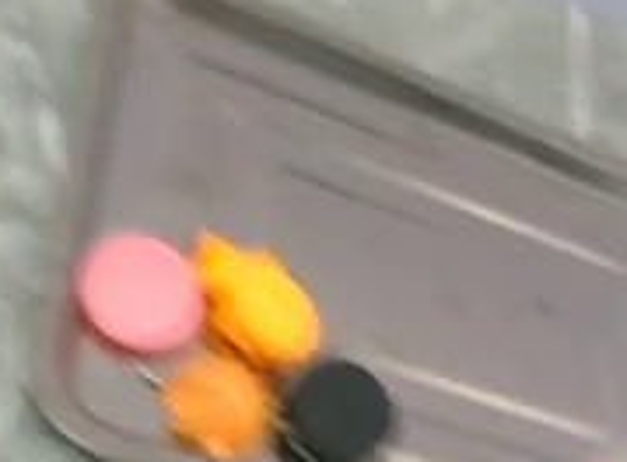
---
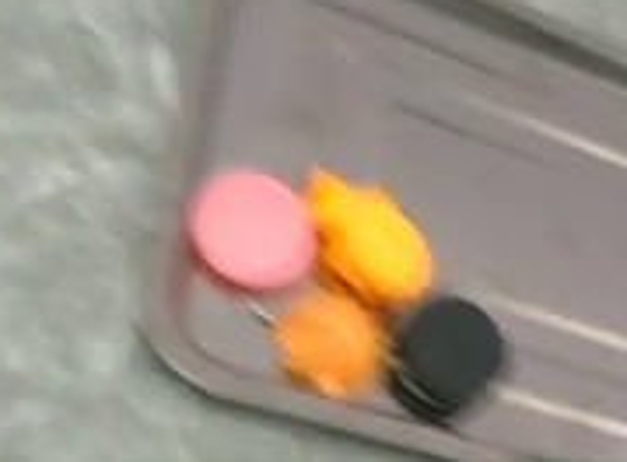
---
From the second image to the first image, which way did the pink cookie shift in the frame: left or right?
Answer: left
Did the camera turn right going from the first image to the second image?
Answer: no
